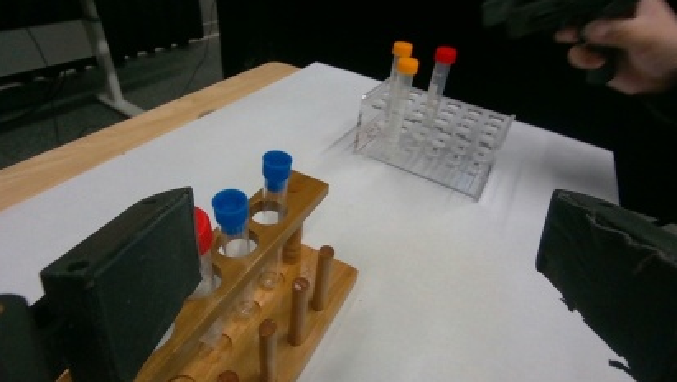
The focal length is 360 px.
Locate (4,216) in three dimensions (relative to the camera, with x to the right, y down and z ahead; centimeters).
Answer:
(-28.6, 2.2, 30.0)

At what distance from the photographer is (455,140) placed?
36.4cm

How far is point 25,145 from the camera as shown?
138.3cm

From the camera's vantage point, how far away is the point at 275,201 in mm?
207

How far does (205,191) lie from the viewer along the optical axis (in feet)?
1.159

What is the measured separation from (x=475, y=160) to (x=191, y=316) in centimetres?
30.2

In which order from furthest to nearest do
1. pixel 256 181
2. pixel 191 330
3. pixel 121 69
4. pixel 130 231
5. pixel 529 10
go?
1. pixel 121 69
2. pixel 256 181
3. pixel 529 10
4. pixel 191 330
5. pixel 130 231

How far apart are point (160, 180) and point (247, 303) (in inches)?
7.58

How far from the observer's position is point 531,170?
448 millimetres

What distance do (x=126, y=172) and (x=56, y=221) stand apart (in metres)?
0.080

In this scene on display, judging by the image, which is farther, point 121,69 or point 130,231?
point 121,69

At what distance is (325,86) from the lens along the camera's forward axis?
0.588m

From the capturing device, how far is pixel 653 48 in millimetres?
336

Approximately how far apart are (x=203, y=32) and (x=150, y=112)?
7.637 ft

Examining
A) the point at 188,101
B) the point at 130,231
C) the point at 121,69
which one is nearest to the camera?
the point at 130,231

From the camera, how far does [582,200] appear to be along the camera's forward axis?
78 millimetres

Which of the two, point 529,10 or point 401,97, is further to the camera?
point 401,97

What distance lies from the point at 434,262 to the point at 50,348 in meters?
0.291

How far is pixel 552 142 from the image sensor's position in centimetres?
51.5

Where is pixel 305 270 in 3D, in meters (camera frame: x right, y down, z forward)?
(-0.025, 0.061, 0.272)

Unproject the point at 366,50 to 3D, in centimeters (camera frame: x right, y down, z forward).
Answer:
(9.0, -45.7, 115.9)

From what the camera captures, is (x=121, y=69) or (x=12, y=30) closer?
(x=12, y=30)

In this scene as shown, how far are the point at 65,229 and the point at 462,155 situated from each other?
1.219 feet
